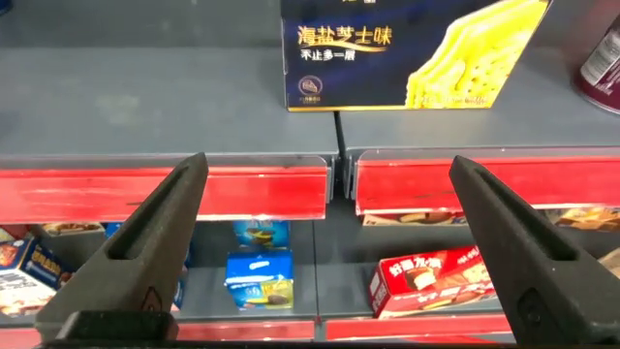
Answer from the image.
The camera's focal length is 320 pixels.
Which of the point at <447, 112> and the navy cracker box @ <417, 53> is the camera farther from? Answer: point at <447, 112>
whats closer to the camera the point at <228, 66> or the point at <197, 134> Answer: point at <197, 134>
Please give distance of the navy cracker box @ <417, 53> from the point at <609, 202>. Answer in inches. Answer: 7.6
I want to know how far the point at <609, 202> is from the camera. Answer in inches. Answer: 9.6
Next: depth of the point at <19, 99> minus depth of the point at <307, 39>. Answer in inches. Answer: 2.1
Work out how far the point at <114, 149> is from the camera's viewpoint. Answer in inches. Answer: 8.7
